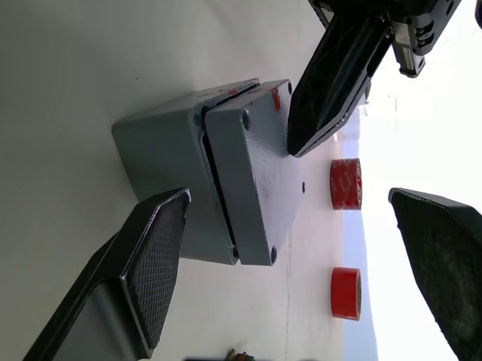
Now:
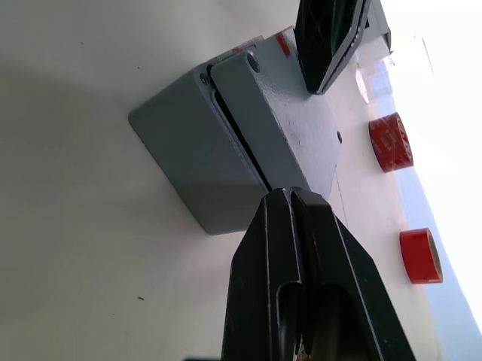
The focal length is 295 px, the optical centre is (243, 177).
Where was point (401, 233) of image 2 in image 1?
[334, 269]
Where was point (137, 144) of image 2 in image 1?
[114, 154]
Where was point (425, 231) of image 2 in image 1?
[355, 271]
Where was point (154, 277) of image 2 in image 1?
hidden
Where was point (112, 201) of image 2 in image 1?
[77, 207]
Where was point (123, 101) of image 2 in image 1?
[111, 109]
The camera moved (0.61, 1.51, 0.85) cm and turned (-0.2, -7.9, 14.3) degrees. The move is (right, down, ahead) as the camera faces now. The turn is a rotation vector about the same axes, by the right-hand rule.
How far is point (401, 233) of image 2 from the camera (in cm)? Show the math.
Same point in image 1: (334, 269)
Lens distortion: small
Corrected for the turn = (334, 269) rotated by (0.2, 7.9, -14.3) degrees = (402, 241)
Parallax in y = 241 - 233 = 8 px, too small to triangulate
Depth by eye ≈ 52.8 cm
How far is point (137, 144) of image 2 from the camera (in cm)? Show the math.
Same point in image 1: (114, 154)
Lens distortion: small
Corrected for the turn = (114, 154) rotated by (0.2, 7.9, -14.3) degrees = (158, 180)
Parallax in y = 180 - 144 = 36 px
Pixels from centre = 180 - 177 = 3 px
Depth = (focal length · move down - pixels from centre · move ahead) / parallax = (295 · 1.51 - 3 · 0.85) / 36 = (445.45 - 2.55) / 36 = 442.9 / 36 = 12.3 cm
